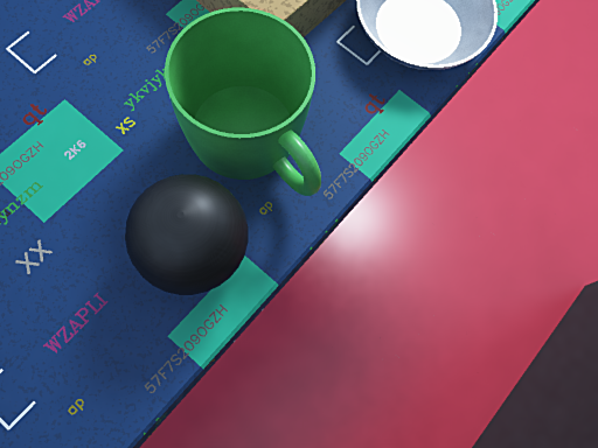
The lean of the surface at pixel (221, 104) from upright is 90 deg.
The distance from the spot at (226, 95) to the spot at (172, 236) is 135 millimeters.
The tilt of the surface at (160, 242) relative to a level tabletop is 30 deg.
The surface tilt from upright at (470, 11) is 43 deg.
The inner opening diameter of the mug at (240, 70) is 77 millimeters.
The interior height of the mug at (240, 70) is 69 millimeters.
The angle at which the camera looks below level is 71 deg.
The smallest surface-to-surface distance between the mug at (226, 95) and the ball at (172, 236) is 14 millimeters.
